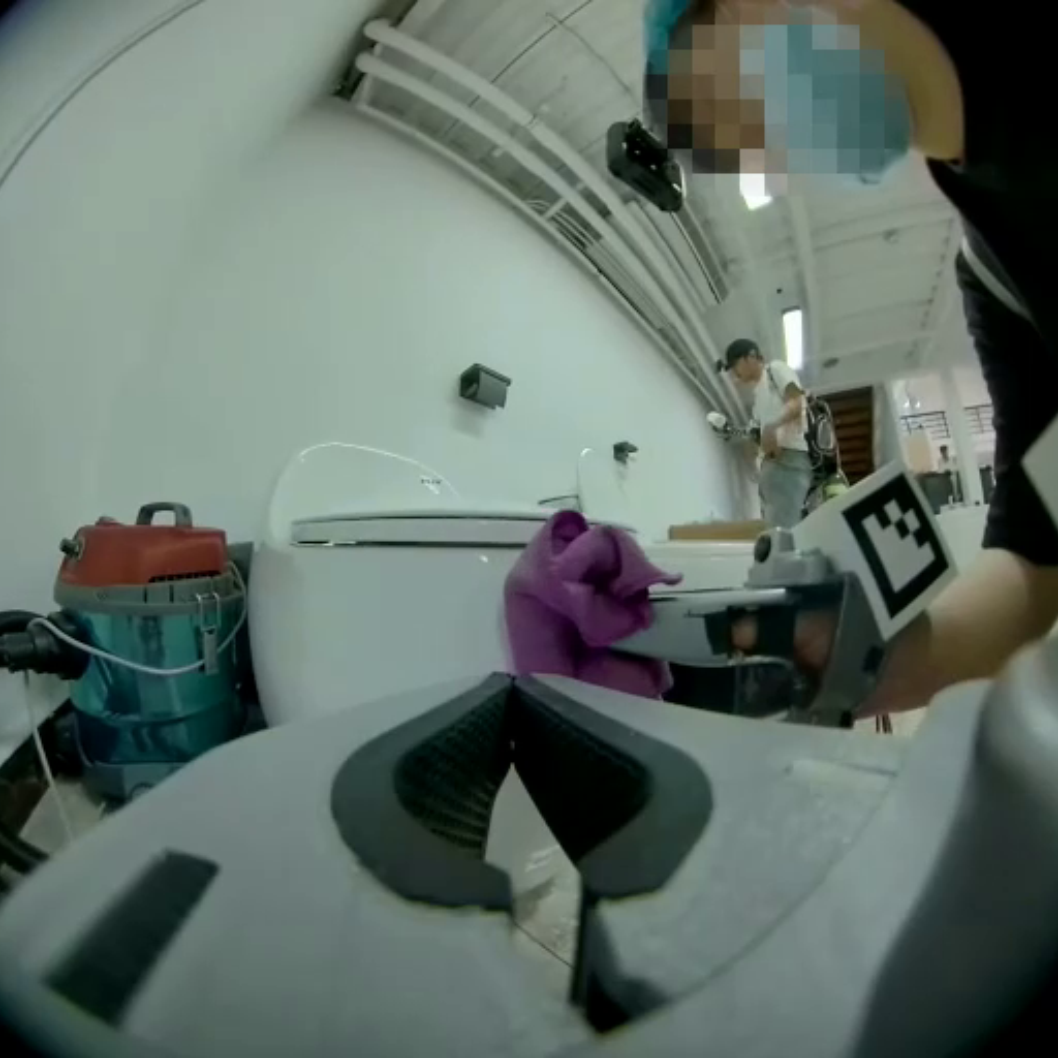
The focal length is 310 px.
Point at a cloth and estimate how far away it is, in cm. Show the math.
Location: (579, 585)
Opposite edges: (507, 585), (651, 612)
Apparent span = sqrt((651 - 507)**2 + (612 - 585)**2) = 147 px
Physical span ~ 7.8 cm
Depth = focal length * physical span / apparent span = 310 * 7.8 / 147 = 16.4 cm
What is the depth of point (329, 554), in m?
0.21
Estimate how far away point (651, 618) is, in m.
0.15
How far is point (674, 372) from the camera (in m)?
3.10
